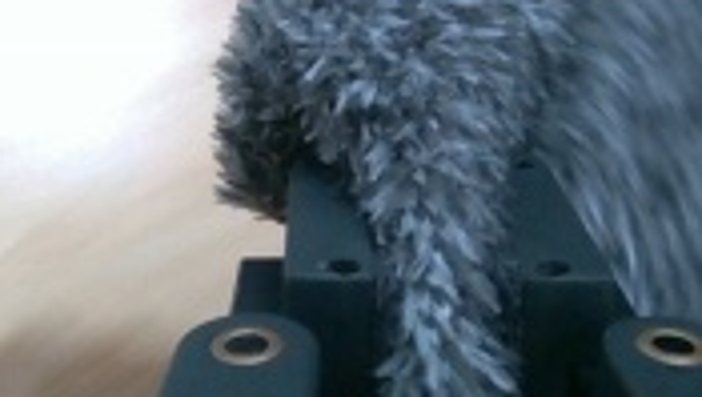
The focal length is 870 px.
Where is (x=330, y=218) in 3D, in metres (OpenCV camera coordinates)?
(-0.002, 0.002, 0.095)

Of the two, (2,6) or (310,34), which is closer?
(310,34)

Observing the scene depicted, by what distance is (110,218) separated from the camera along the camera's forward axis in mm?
298

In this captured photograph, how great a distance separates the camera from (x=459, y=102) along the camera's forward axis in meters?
0.103

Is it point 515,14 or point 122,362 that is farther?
point 122,362

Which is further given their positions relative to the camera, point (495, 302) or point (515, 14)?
point (515, 14)

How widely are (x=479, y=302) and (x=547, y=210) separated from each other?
17 millimetres

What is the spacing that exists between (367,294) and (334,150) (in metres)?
0.023

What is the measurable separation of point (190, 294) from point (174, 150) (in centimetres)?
6.5

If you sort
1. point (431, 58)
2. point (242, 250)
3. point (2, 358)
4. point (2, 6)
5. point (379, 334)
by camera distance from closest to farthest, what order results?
1. point (379, 334)
2. point (431, 58)
3. point (2, 358)
4. point (242, 250)
5. point (2, 6)

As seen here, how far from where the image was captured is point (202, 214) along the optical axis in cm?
30.3

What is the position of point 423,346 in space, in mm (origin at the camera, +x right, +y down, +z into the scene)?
(7, 14, 83)

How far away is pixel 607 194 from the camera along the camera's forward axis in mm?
129

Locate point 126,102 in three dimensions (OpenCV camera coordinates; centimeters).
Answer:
(-8.6, -3.7, 33.5)

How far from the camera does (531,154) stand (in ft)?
0.385

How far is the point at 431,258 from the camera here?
0.289ft

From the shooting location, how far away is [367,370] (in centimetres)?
8.6

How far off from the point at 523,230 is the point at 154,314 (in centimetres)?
20.2

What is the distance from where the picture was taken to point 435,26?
0.112 m

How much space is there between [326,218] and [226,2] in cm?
30.4

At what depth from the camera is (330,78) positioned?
10.4 cm

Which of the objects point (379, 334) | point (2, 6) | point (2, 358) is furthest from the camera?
point (2, 6)

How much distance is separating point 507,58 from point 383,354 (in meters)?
0.048
